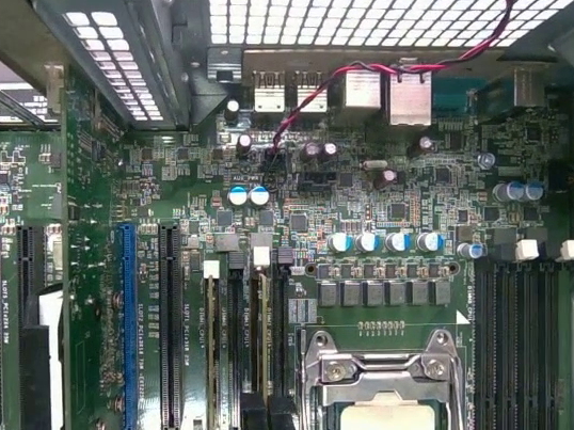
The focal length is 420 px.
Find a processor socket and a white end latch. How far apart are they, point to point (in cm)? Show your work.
Processor socket: at (384, 410), depth ≈ 18.7 cm
White end latch: at (261, 255), depth ≈ 17.3 cm
Difference in the image plane ≈ 8.8 cm
Depth difference = 18.7 − 17.3 = 1.4 cm
Total distance = √(difference in the image plane² + depth difference²) = √(8.8² + 1.4²) = 8.9 cm
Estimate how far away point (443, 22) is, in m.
0.14
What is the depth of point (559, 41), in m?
0.15
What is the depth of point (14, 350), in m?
0.19
